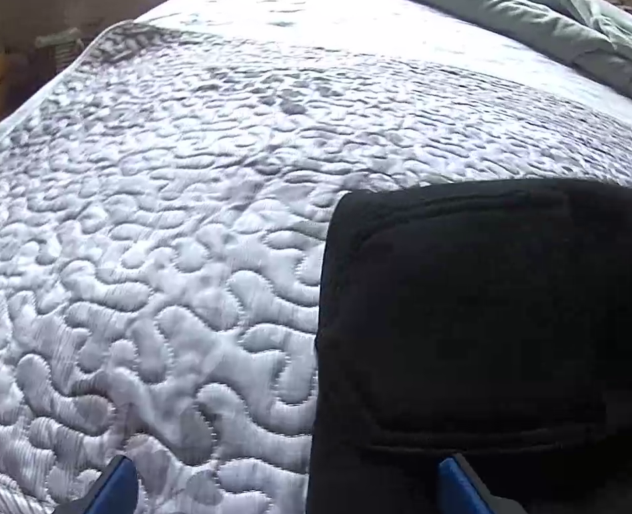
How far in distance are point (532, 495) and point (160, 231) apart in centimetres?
23.7

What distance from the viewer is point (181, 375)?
174mm

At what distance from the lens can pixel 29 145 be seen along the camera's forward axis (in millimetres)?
337

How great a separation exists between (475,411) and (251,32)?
68.6 cm

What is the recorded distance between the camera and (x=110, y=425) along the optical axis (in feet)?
0.512

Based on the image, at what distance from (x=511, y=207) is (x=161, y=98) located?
0.371m

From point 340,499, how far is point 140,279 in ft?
0.521

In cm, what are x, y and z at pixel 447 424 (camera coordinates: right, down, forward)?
(4.3, 5.1, 11.7)

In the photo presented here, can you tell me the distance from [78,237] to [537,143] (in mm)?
443

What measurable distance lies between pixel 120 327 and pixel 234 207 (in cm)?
10.8

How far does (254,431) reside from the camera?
16.2cm

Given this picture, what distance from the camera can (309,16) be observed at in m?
0.740

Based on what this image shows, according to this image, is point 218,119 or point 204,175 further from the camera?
point 218,119

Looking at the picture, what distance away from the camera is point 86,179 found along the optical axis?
28.3 centimetres

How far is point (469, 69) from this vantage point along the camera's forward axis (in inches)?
23.15

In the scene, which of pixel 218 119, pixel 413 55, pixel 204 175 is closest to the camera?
pixel 204 175

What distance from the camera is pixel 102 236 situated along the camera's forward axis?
23.5 cm

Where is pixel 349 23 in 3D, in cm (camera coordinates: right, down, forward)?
(7.4, -47.2, 72.1)

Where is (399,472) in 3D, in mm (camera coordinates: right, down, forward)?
(27, 65, 112)

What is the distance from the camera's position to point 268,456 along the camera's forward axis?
0.510 feet

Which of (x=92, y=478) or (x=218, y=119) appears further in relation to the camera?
(x=218, y=119)

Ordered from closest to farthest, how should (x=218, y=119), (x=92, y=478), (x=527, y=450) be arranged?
(x=527, y=450) → (x=92, y=478) → (x=218, y=119)

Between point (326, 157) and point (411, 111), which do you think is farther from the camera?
point (411, 111)
